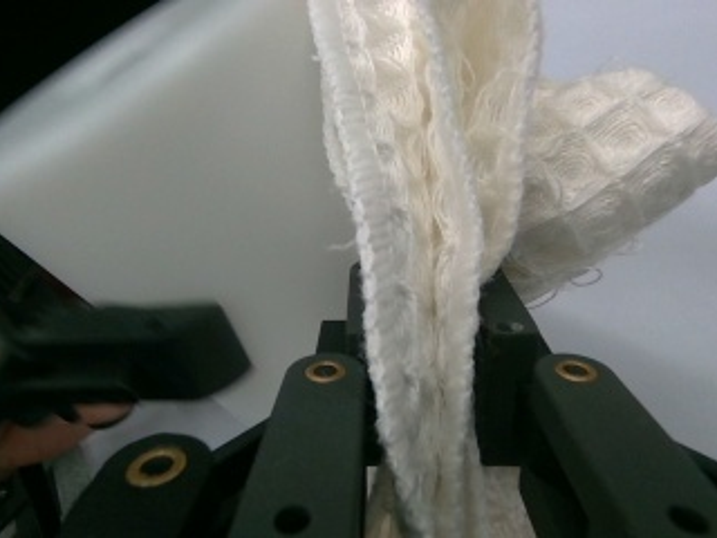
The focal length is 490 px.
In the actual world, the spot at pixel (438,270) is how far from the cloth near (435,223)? 0.8 cm
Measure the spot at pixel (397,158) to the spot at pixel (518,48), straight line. 3.2 cm
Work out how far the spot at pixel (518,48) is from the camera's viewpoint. 8.7 cm
